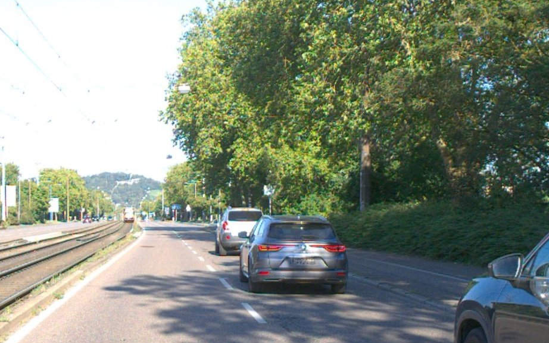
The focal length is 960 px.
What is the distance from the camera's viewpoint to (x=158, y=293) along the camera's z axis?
17.6 m

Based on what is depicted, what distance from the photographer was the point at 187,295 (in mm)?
17403

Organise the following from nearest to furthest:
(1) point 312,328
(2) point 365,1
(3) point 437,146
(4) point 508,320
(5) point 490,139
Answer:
(4) point 508,320 → (1) point 312,328 → (5) point 490,139 → (2) point 365,1 → (3) point 437,146

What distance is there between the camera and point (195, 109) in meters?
76.6

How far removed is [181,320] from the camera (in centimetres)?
1335

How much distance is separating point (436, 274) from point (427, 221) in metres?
8.19

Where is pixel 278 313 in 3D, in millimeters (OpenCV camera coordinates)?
(58, 2041, 14480)

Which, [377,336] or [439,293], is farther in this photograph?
[439,293]

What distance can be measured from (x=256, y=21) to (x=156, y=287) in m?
34.3

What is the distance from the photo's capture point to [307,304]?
16.1 meters

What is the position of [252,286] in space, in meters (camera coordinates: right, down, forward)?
(-0.41, 2.02, 17.74)

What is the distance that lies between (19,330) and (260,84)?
1363 inches

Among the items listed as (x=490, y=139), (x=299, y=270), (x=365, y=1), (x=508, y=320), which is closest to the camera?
(x=508, y=320)

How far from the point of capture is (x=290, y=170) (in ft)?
250

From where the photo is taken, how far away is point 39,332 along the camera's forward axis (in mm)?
11764

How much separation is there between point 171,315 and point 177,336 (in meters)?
2.41

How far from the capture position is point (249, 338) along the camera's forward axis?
37.9ft

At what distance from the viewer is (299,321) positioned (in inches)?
536

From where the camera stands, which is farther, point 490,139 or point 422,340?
point 490,139

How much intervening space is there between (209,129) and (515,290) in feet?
237

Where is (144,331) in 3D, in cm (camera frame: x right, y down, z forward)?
(-164, 194, 1206)

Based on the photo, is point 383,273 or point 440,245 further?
point 440,245

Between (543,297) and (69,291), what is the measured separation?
13.0 m
